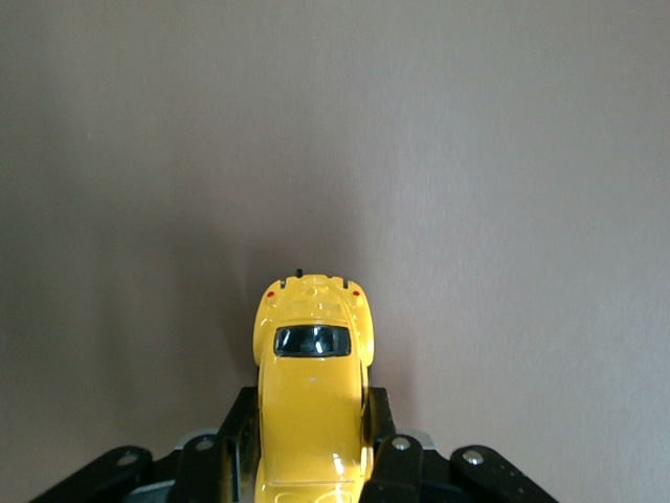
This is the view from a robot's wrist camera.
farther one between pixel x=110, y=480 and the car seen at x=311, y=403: car seen at x=311, y=403
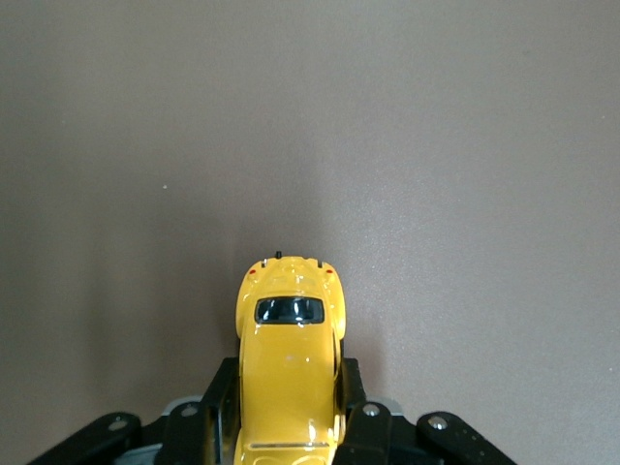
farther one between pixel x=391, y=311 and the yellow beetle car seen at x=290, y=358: pixel x=391, y=311
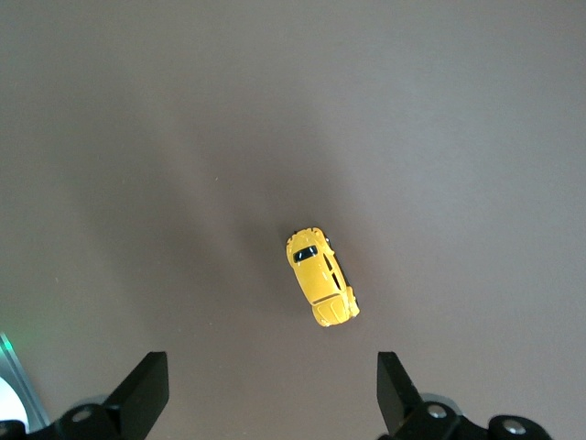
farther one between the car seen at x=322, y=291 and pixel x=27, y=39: pixel x=27, y=39
